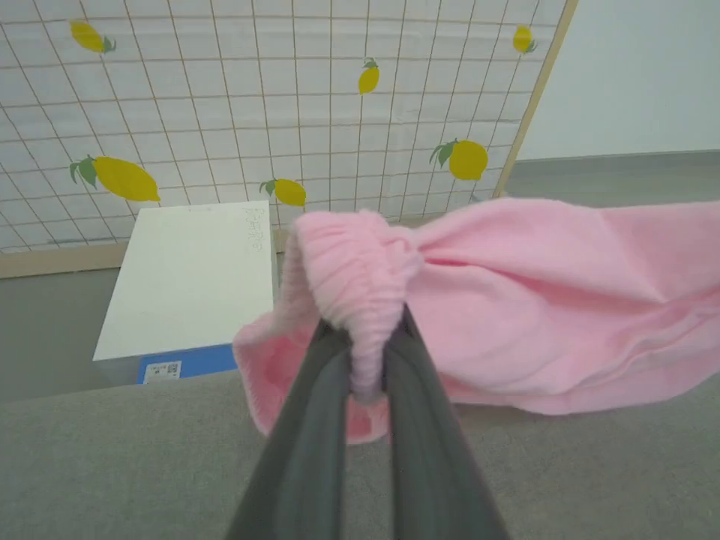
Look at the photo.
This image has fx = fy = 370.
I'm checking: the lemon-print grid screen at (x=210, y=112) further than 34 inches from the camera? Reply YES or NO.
NO.
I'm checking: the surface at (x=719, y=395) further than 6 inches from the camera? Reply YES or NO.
YES.
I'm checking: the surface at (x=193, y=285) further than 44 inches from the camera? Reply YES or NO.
NO.
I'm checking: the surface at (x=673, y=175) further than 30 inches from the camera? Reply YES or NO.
YES.
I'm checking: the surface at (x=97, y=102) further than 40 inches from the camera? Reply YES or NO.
NO.
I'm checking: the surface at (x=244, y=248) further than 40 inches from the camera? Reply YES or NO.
NO.
